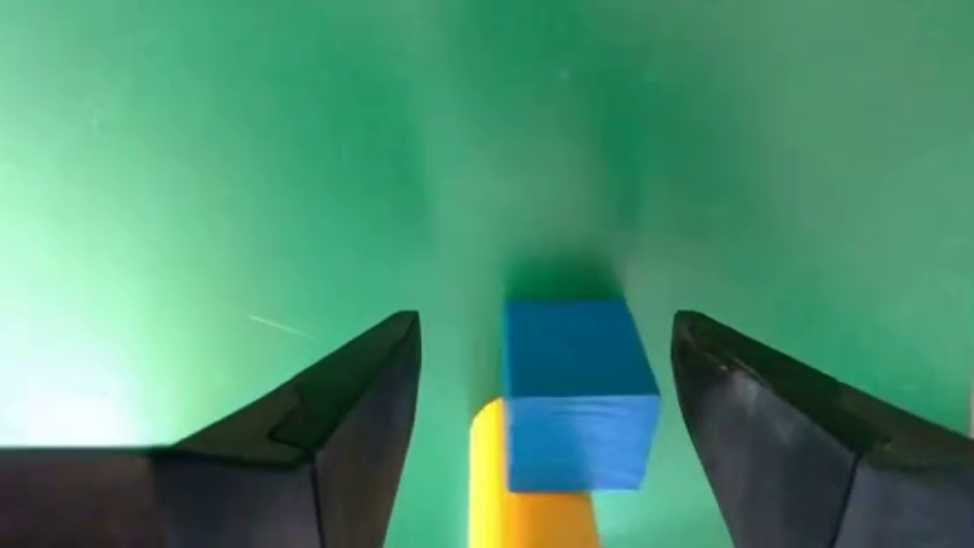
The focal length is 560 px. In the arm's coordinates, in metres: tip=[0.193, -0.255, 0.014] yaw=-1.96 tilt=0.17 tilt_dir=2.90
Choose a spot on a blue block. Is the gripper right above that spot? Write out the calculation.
Blue block: at (579, 393)
Where the gripper would land: (542, 273)
Offset right in the image: about 0.005 m
Offset up in the image: about -0.008 m
Image right, in the arm's axes = (cos(yaw), sin(yaw)) = (cos(-1.96), sin(-1.96)) = (-0.379, -0.925)
Image up, in the arm's axes = (-sin(yaw), cos(yaw)) = (0.925, -0.379)
Move = offset right * image right + offset up * image up = 0.005 * (-0.379, -0.925) + (-0.008) * (0.925, -0.379) = (-0.009, -0.002) m
Goal = tip + move = (0.193, -0.255) + (-0.009, -0.002) = (0.184, -0.257) m
Distance to move = sqrt((-0.009)^2 + (-0.002)^2) = 0.009 m
Lined up (within 0.02 m)? 0.009 < 0.02, so yes
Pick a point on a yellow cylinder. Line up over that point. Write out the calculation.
Yellow cylinder: at (541, 522)
Where the gripper would land: (542, 273)
Offset right in the image: about -0.002 m
Offset up in the image: about -0.038 m
Image right, in the arm's axes = (cos(yaw), sin(yaw)) = (cos(-1.96), sin(-1.96)) = (-0.379, -0.925)
Image up, in the arm's axes = (-sin(yaw), cos(yaw)) = (0.925, -0.379)
Move = offset right * image right + offset up * image up = -0.002 * (-0.379, -0.925) + (-0.038) * (0.925, -0.379) = (-0.034, 0.016) m
Goal = tip + move = (0.193, -0.255) + (-0.034, 0.016) = (0.159, -0.239) m
Distance to move = sqrt((-0.034)^2 + 0.016^2) = 0.038 m
Lined up before the move (within 0.02 m)? 0.038 >= 0.02, so no
